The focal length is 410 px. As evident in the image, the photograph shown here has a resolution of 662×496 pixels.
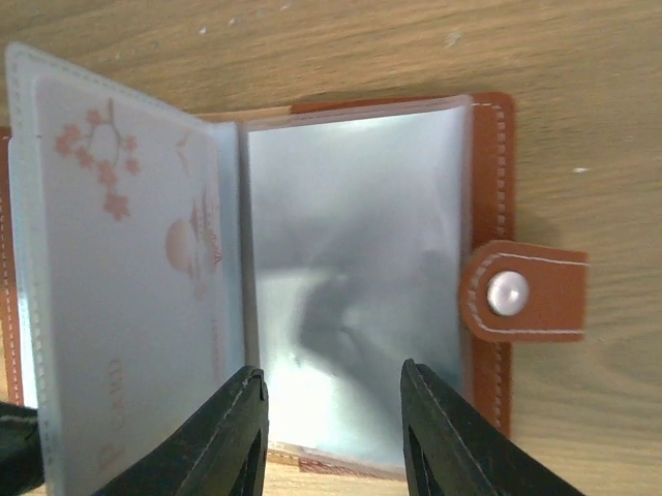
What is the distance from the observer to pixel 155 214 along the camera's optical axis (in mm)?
85

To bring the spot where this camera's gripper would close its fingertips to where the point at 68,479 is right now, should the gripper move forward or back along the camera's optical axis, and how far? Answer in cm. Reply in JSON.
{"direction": "back", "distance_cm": 2.9}

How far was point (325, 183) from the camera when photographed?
10.6 cm

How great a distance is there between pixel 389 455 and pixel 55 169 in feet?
0.317

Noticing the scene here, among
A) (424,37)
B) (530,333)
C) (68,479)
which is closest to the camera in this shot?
(68,479)

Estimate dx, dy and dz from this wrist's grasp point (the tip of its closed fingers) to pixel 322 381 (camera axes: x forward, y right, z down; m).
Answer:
(0.013, -0.003, 0.003)

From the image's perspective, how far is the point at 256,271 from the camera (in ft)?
0.376

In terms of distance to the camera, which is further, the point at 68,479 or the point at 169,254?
the point at 169,254

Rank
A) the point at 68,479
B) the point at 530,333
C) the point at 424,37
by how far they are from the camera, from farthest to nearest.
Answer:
1. the point at 424,37
2. the point at 530,333
3. the point at 68,479

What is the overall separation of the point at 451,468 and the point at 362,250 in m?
0.054

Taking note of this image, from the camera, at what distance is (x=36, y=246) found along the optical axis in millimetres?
62

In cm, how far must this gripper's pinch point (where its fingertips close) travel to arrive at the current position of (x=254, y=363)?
3.0

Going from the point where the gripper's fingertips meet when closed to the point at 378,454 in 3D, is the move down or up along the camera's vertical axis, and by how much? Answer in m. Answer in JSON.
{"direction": "down", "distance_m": 0.021}

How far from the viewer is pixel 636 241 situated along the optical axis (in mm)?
103

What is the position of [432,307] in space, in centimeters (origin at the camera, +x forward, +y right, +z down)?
(9.9, 2.4, 1.4)

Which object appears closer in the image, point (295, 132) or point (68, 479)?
point (68, 479)

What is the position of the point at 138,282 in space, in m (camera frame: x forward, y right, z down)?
(0.080, -0.039, 0.007)

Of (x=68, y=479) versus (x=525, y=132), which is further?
(x=525, y=132)

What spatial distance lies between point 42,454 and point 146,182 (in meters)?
0.051

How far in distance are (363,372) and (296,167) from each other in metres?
0.056

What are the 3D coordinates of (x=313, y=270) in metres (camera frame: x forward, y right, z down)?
(0.109, -0.005, 0.005)

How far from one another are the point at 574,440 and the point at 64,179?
0.438 ft

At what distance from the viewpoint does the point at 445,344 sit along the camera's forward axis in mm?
98

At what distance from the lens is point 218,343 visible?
0.356 feet

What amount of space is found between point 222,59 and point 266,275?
66 mm

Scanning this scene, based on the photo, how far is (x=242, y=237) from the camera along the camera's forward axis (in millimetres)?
115

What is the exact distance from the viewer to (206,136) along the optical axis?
10.7 centimetres
